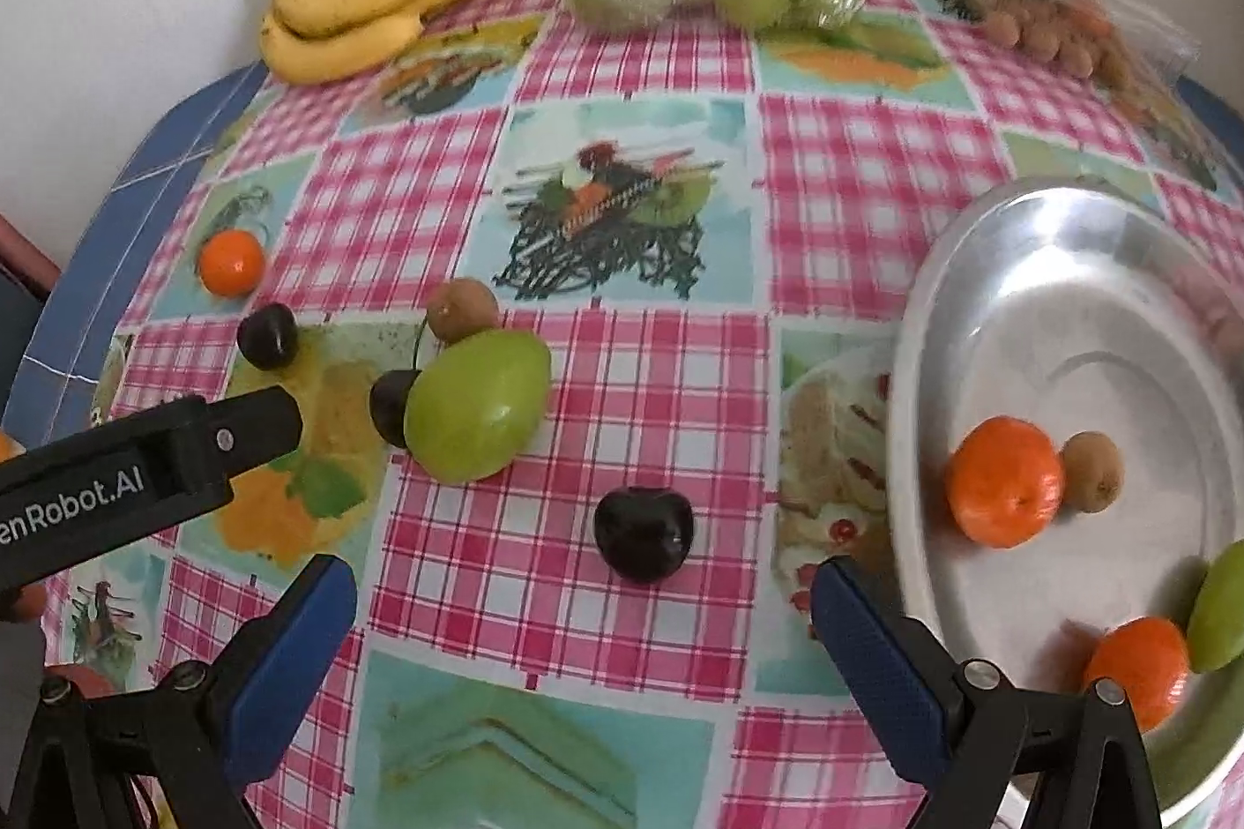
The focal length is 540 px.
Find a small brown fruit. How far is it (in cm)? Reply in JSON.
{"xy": [461, 306], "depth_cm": 18.4}
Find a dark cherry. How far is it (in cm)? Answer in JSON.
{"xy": [643, 529], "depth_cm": 14.1}
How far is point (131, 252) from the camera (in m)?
0.337
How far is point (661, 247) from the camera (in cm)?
20.0
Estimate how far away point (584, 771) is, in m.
0.136
